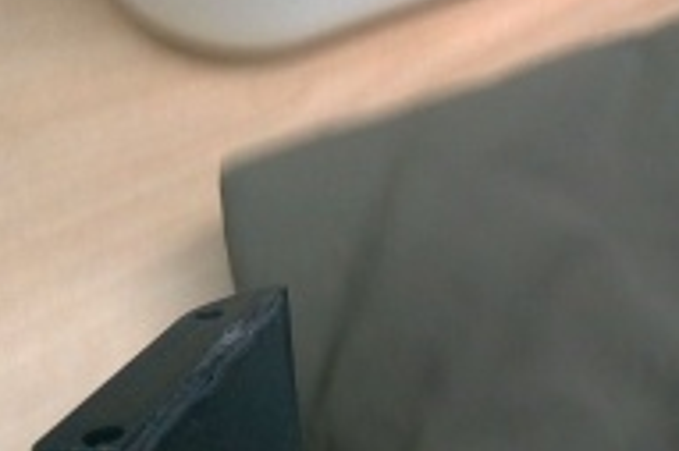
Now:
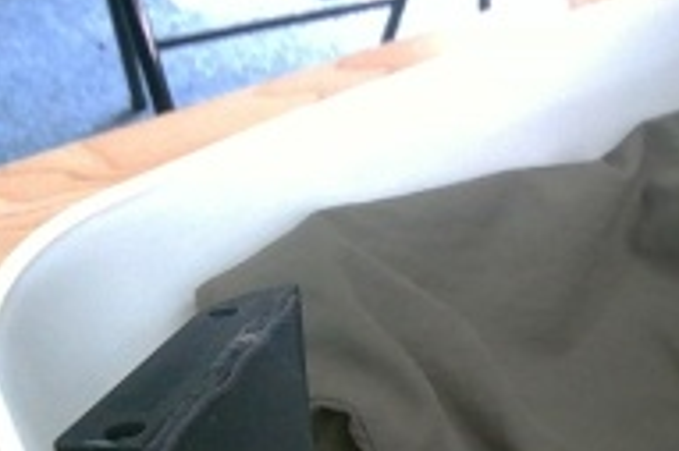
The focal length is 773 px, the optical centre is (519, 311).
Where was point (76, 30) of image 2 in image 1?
out of view
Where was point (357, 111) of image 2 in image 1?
out of view
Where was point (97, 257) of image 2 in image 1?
out of view
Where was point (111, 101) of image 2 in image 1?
out of view
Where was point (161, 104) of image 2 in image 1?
out of view
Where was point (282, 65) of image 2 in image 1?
out of view
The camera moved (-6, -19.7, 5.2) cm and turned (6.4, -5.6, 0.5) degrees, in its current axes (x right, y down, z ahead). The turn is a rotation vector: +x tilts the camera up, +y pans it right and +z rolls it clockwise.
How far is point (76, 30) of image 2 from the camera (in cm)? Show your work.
Match in image 1: out of view, so can't triangulate
Estimated depth ≈ 131.9 cm
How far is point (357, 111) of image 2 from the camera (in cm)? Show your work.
Match in image 1: out of view, so can't triangulate
Estimated depth ≈ 18.8 cm
